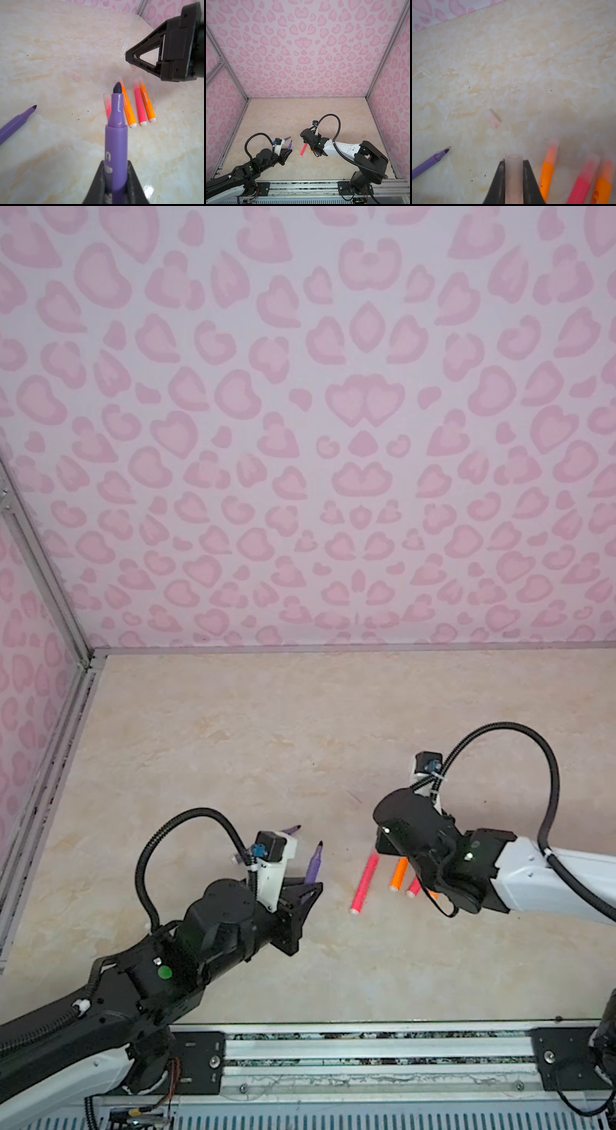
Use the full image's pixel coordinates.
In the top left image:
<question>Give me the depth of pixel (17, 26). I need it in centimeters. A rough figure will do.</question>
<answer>about 31 cm</answer>
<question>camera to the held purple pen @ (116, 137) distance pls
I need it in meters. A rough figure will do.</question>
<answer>about 0.06 m</answer>
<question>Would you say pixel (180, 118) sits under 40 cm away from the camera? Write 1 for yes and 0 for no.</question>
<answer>1</answer>
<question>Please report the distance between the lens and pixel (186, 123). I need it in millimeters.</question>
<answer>about 291 mm</answer>
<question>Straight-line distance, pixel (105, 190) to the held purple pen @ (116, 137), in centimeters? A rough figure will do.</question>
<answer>about 3 cm</answer>
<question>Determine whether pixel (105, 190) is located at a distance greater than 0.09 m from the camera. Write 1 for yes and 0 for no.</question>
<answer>0</answer>
